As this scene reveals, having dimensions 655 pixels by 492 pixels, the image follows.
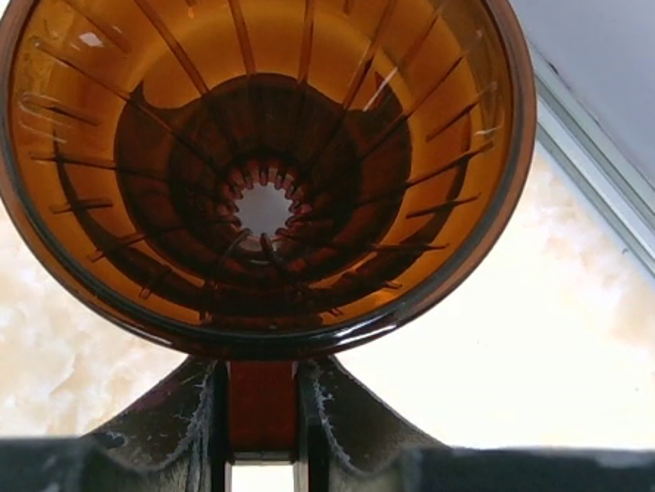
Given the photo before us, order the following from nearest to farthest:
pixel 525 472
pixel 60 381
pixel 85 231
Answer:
pixel 525 472 < pixel 85 231 < pixel 60 381

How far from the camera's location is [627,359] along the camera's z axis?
0.332 metres

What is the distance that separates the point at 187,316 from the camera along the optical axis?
0.341ft

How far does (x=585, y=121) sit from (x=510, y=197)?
0.933 ft

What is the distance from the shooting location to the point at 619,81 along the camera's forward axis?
0.340 m

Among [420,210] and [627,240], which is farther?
[627,240]

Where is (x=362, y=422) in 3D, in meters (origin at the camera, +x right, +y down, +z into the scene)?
(0.005, 0.025, 0.082)

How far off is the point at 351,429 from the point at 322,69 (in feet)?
0.361

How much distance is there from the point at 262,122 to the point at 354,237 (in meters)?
0.045

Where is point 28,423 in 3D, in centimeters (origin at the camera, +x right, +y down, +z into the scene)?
(-16.3, 9.7, 29.9)

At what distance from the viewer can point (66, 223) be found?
4.35 inches

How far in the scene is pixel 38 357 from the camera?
0.999 feet

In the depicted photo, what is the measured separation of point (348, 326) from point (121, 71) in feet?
0.294

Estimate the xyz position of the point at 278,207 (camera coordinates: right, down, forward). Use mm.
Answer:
(-16, -12, 187)

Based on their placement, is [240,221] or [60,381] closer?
[240,221]

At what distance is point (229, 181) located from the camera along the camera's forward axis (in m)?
0.182

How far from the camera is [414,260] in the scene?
0.118m

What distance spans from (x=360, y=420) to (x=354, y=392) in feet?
0.039

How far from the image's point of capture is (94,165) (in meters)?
0.134

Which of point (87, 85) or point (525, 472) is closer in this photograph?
point (525, 472)

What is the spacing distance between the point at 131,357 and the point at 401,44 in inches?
9.26

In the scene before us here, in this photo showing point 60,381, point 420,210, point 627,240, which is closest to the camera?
point 420,210

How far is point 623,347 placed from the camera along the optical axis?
333mm
